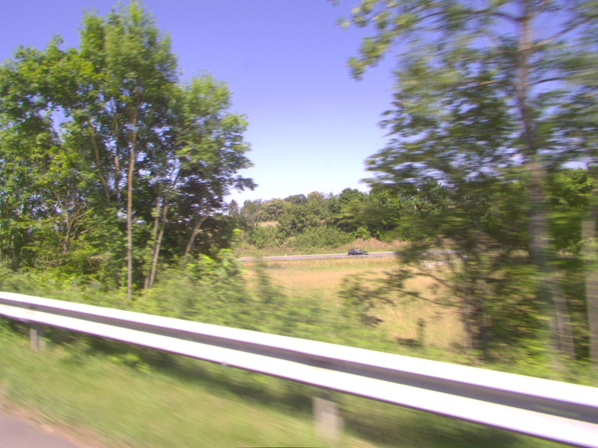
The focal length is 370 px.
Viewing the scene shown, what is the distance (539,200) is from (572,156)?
2451mm

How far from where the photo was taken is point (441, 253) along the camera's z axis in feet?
29.9

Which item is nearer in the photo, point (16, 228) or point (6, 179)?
point (6, 179)

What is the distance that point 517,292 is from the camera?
765 cm

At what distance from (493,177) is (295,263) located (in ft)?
203

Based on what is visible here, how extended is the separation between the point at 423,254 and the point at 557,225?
13.6ft

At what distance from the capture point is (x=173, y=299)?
8293 millimetres

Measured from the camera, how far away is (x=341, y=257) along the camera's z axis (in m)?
72.8

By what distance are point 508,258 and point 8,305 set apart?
9.62 m

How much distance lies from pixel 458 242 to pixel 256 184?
904cm

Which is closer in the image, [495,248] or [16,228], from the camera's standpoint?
[495,248]

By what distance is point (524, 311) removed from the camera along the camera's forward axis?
9125mm

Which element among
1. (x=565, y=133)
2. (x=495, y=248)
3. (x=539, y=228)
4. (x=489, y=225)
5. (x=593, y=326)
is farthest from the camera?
(x=593, y=326)

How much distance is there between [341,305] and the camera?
3472 centimetres

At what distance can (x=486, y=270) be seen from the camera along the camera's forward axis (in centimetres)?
846

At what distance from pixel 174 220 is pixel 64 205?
7.06m

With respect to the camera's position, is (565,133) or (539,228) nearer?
(539,228)

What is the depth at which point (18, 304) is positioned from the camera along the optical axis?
15.0ft

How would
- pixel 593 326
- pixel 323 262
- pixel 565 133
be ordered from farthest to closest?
pixel 323 262, pixel 593 326, pixel 565 133

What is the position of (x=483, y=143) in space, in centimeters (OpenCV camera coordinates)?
(417, -175, 861)

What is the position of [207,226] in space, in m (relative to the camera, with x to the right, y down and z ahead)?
(-3.85, 0.12, 15.27)

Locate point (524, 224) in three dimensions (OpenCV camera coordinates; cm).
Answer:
(489, 2, 829)

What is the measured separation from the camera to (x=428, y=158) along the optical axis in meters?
8.24
